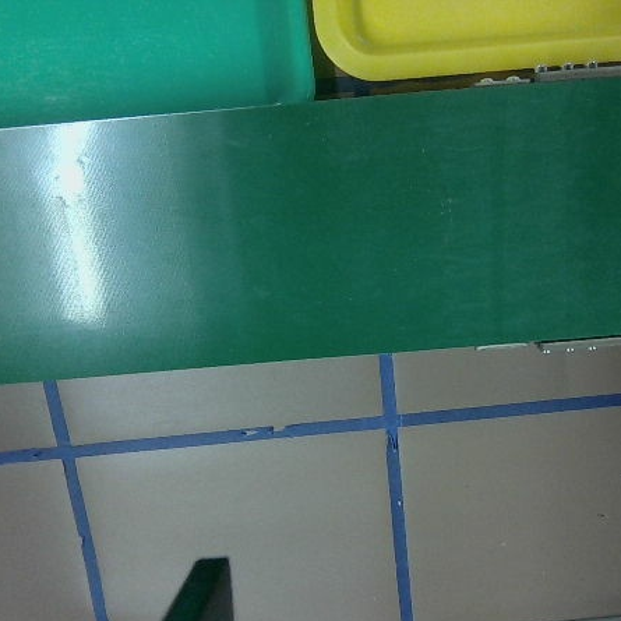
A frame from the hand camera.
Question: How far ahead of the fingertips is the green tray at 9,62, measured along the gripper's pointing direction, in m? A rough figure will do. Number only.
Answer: 0.28

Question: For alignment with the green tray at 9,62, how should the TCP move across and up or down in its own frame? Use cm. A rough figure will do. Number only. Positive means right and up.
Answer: -25, 20

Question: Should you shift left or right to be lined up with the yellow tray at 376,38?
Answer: left

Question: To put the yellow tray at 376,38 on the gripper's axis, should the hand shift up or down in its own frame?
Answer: up

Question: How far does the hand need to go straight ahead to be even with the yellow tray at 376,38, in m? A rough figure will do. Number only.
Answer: 0.28

